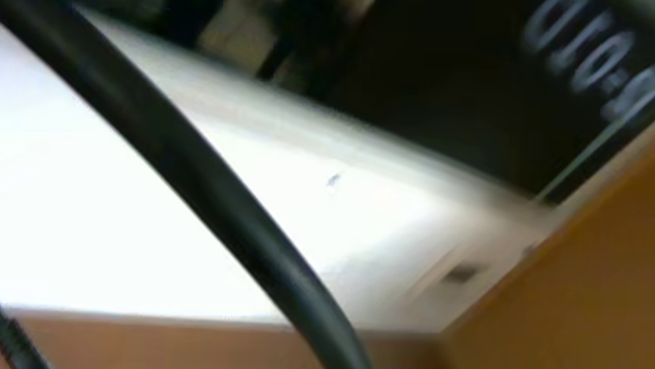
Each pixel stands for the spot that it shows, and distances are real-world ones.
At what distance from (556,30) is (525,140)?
208mm

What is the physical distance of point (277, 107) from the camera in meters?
0.64

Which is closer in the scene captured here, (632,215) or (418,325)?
(632,215)

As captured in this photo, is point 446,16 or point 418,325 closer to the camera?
point 446,16

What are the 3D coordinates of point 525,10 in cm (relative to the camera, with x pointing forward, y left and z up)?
(69.2, -27.3, 24.0)

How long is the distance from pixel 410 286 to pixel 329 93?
45.2 cm

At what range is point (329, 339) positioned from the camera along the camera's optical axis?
2.85 inches

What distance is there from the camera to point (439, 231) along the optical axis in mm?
874

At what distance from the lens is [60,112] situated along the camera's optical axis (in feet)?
1.69

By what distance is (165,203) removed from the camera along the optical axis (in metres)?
0.63

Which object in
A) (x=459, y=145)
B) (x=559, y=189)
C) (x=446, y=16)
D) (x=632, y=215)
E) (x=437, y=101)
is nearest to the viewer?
(x=446, y=16)

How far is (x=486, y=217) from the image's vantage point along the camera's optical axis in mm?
891

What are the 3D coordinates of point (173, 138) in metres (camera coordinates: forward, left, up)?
(0.065, 0.019, 0.005)

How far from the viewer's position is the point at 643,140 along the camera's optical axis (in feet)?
3.00

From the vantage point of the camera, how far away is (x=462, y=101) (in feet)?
2.54

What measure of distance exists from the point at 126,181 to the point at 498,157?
1.979 feet

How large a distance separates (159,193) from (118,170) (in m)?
0.06

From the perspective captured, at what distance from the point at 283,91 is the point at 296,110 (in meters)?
0.04

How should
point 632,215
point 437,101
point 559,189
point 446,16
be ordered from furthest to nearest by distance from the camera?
1. point 559,189
2. point 632,215
3. point 437,101
4. point 446,16

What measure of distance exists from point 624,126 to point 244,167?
72.7 centimetres

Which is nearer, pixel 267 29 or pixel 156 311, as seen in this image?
pixel 267 29

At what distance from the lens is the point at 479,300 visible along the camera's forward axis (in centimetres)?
111.2

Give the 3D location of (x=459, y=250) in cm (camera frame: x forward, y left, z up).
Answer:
(93.6, -24.8, -12.4)
